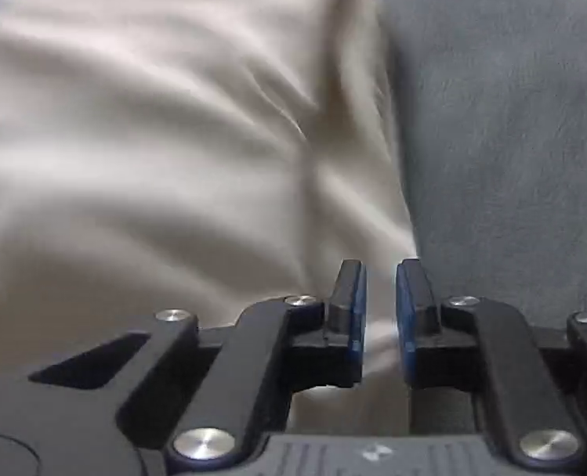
Measured from the camera, the point at (133, 391) is 7 cm away.
The estimated depth of the point at (433, 12) from the camera is 27 cm.
The distance between the lens and the point at (341, 311) is 10 cm.
The distance of the point at (562, 160) from the point at (341, 311) is about 15 cm.
The point at (527, 260) has a depth from the camera of 18 cm.
The difference in camera distance, the point at (562, 160) minus the point at (537, 294), is 3 cm.
